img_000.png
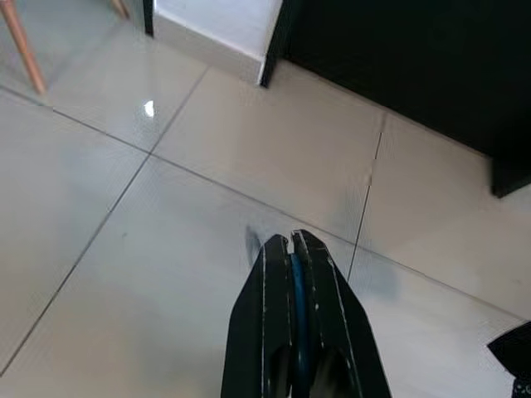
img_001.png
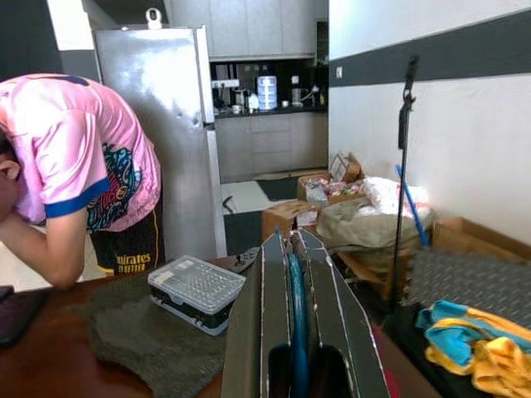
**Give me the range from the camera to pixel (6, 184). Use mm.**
Pixel (6, 184) is at a depth of 582 mm.

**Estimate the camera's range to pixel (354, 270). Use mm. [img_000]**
From the lens, pixel (354, 270) is about 855 mm away.

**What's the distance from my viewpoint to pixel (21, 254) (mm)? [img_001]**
The distance from the camera to pixel (21, 254) comes out to 626 mm.

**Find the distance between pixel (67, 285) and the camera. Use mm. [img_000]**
Pixel (67, 285) appears at a camera distance of 713 mm.

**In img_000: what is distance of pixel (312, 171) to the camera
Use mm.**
Looking through the camera, pixel (312, 171) is about 949 mm away.

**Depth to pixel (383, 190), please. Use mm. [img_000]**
Pixel (383, 190) sits 977 mm from the camera.

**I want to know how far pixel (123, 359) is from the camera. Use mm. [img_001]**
From where the picture was taken, pixel (123, 359) is about 437 mm away.

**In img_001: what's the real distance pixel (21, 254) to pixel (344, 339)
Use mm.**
Straight-line distance, pixel (21, 254) to pixel (344, 339): 741 mm.

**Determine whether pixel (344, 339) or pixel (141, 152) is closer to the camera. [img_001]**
In the comparison between pixel (344, 339) and pixel (141, 152), the closer to the camera is pixel (344, 339).

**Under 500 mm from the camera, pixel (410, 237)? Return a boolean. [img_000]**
False

